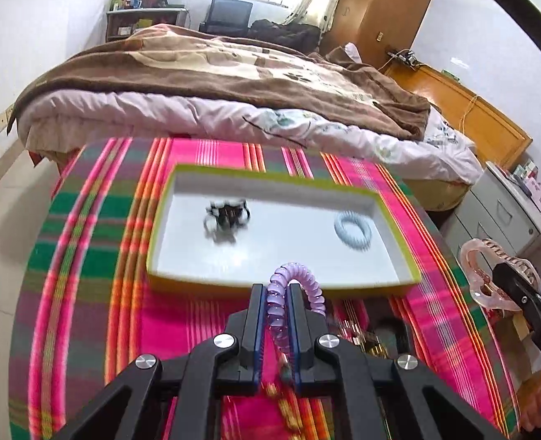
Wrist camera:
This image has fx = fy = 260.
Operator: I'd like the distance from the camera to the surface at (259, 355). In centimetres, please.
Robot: 7.2 cm.
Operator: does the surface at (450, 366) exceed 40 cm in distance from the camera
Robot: No.
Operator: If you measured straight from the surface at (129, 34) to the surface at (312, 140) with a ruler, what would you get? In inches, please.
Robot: 89.7 in.
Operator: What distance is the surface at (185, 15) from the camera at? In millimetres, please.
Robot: 1786 mm.
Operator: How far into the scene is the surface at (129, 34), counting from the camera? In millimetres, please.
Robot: 1622 mm.
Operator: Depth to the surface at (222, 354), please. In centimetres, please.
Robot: 6.9 cm.
